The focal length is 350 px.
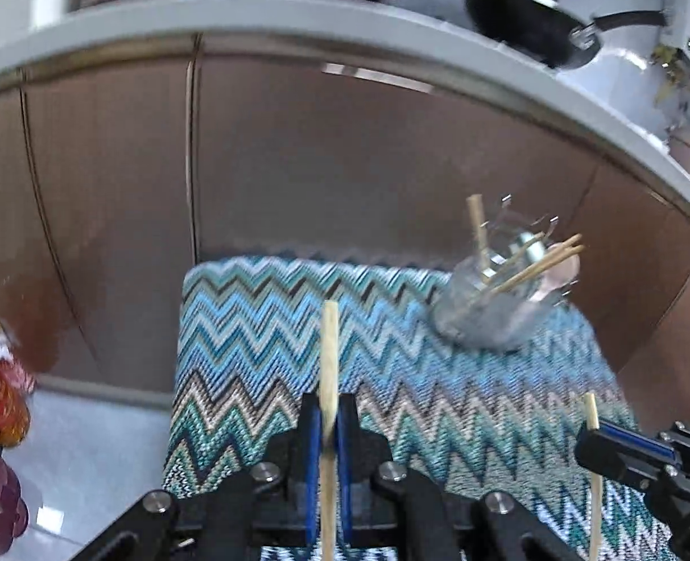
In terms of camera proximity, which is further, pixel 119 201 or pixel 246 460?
pixel 119 201

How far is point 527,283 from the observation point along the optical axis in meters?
0.356

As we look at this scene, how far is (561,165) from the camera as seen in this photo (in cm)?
42.2

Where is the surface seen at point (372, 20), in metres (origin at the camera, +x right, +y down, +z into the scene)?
(0.032, -0.276, 0.294)

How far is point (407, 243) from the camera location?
0.495 meters

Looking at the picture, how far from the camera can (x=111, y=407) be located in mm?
692

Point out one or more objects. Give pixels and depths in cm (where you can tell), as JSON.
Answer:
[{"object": "white counter", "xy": [277, 20], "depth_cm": 28.4}, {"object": "zigzag cloth", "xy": [249, 338], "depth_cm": 35.5}, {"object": "clear utensil holder", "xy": [494, 298]}, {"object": "wooden chopstick", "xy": [330, 361], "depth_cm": 12.0}]

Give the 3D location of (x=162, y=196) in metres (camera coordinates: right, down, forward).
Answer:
(-0.234, -0.114, 0.402)

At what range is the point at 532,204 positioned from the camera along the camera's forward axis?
0.464m

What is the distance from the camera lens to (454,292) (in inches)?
15.09

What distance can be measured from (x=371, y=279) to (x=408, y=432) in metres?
0.225

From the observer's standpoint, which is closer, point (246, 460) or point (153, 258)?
point (246, 460)

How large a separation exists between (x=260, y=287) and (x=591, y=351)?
0.495m

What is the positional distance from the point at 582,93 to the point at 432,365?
42.0cm

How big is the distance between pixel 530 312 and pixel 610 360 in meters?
0.725

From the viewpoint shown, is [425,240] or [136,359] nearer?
[425,240]

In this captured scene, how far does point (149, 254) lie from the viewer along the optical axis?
45.3 centimetres

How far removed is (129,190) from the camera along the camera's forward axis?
15.24 inches
